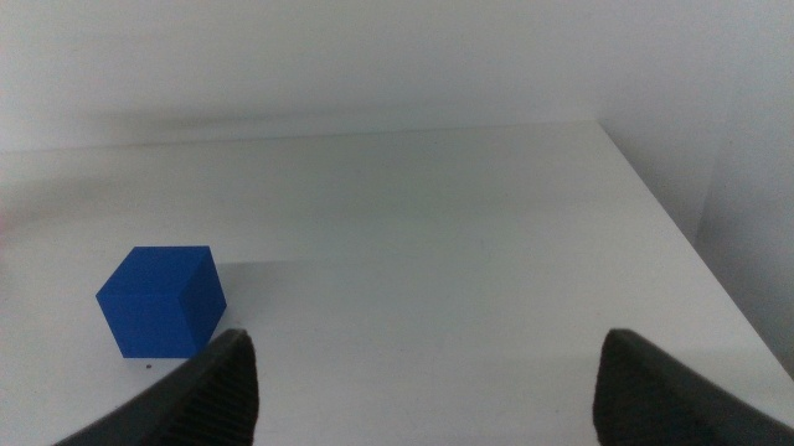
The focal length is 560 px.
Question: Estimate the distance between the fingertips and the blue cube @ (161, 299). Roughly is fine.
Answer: Something like 24 cm.

